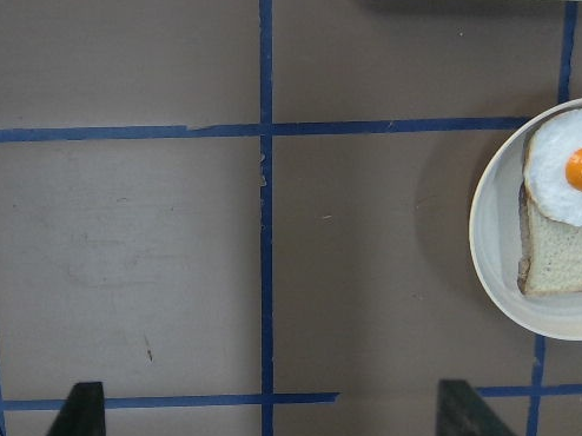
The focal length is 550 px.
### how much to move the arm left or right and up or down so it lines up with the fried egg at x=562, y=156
Just 0.249 m to the right and 0.060 m up.

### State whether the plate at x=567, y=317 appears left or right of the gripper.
Right, no doubt.

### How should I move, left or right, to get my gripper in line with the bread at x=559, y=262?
Right, no doubt.

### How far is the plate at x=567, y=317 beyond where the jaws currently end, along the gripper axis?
0.301 m forward.

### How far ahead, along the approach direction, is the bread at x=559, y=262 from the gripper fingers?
Estimated 0.290 m.

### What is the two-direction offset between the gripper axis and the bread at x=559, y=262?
To center the bread at x=559, y=262 on the tool axis, the gripper moves 0.262 m to the right and 0.027 m down.

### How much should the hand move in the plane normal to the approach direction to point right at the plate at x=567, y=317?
The alignment correction needed for the plate at x=567, y=317 in the gripper frame is 0.279 m to the right and 0.078 m down.

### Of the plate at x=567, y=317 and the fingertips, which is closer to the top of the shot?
The plate at x=567, y=317 is nearer the top of the shot than the fingertips.

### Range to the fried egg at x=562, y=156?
Approximately 0.424 m.

